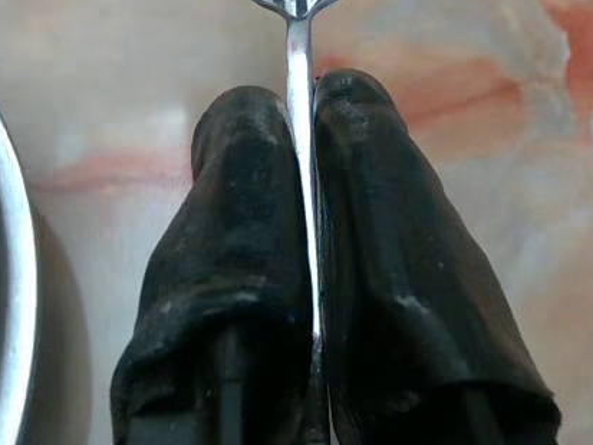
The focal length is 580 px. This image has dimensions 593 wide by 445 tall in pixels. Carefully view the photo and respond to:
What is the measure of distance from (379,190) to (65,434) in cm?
7.8

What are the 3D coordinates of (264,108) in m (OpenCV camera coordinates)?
(-0.005, -0.018, 0.090)

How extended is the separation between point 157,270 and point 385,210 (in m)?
0.026

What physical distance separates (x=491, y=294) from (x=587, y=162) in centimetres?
11.9

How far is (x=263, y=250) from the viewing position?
0.198 ft

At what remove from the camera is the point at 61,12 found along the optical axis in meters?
0.156

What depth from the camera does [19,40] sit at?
5.87 inches

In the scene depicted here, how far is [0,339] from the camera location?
9.4 cm

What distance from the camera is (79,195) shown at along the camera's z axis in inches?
5.15

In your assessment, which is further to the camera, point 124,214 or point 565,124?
point 565,124

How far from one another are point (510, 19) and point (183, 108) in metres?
0.114

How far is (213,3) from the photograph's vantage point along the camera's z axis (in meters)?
0.166

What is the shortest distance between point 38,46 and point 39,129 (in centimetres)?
2.8

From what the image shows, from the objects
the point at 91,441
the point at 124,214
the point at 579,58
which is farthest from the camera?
the point at 579,58

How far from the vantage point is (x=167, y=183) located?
137 millimetres

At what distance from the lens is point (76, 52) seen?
151 mm

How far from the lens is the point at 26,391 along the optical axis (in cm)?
9.2

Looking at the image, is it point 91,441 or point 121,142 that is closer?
point 91,441

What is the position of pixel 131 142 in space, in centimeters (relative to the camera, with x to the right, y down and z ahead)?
(-4.1, -2.0, 14.1)

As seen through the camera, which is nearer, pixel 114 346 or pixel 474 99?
pixel 114 346

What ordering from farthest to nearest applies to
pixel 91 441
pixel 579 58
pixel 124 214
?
1. pixel 579 58
2. pixel 124 214
3. pixel 91 441

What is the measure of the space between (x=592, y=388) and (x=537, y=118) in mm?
76

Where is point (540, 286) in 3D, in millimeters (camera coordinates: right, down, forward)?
(58, 15, 141)
